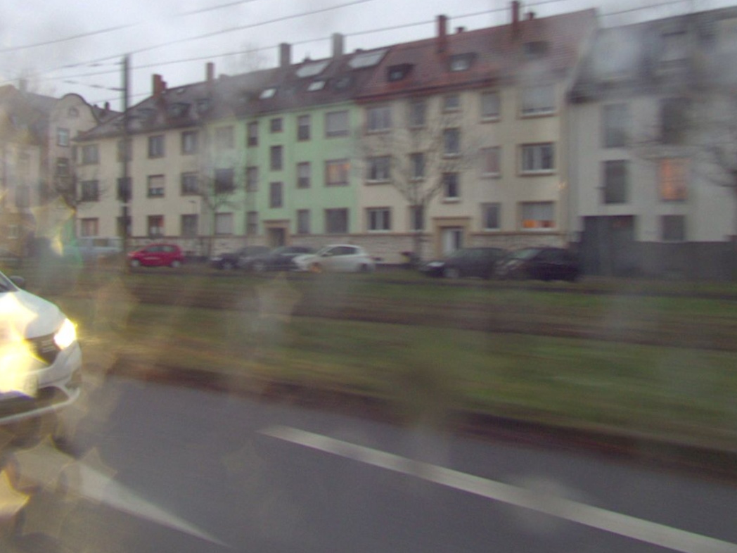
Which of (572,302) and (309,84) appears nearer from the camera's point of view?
(572,302)

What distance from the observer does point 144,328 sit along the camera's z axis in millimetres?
9534

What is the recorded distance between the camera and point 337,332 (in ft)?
30.1

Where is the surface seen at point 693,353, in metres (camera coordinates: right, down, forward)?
(3.48, 0.79, 8.01)

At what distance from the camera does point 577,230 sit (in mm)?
37825

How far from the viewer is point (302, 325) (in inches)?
394

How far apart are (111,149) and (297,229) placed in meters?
20.8

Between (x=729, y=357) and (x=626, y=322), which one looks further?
(x=626, y=322)

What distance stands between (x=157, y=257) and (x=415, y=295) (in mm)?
27060

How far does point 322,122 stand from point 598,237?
18.8m

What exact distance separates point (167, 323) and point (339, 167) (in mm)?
36782

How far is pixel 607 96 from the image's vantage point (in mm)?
36731

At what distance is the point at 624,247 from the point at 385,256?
1373cm

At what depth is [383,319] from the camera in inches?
442

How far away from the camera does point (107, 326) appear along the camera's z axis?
980 cm

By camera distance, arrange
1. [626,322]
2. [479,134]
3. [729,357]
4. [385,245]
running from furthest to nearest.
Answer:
[385,245] > [479,134] > [626,322] > [729,357]

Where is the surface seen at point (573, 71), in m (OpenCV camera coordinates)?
(10.95, -10.76, 38.31)

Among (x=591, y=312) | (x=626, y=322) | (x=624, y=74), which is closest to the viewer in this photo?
(x=626, y=322)

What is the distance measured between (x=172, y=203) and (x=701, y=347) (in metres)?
49.2

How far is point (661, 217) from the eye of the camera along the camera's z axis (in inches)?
1411

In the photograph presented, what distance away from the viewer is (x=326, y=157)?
4576 centimetres

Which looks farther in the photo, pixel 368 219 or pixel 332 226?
pixel 332 226

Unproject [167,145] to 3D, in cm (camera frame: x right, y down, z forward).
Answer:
(-1586, -993, 5348)
